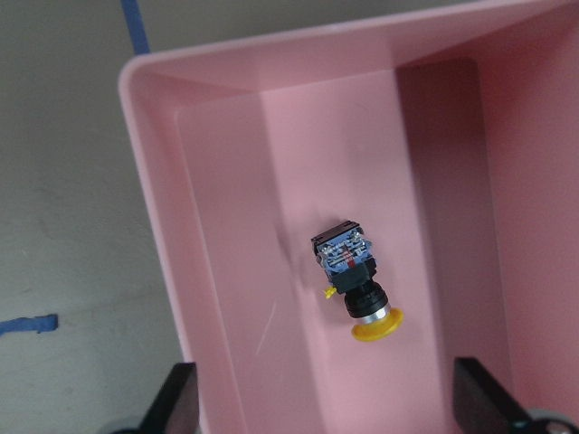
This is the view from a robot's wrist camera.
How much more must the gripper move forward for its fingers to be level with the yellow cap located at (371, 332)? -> 4.8in
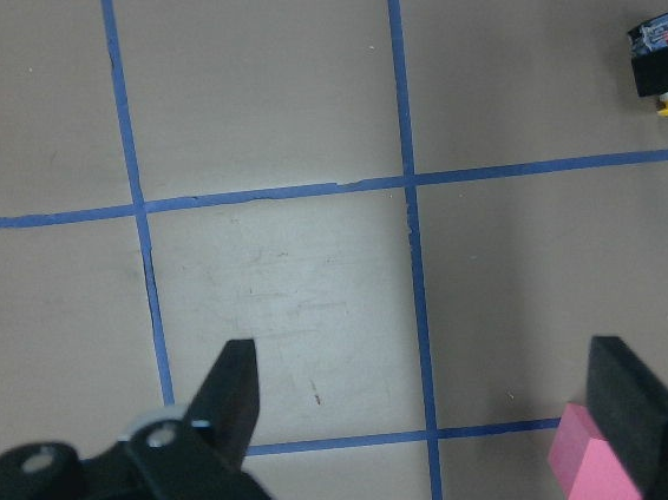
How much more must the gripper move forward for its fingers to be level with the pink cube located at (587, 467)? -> 9.7in
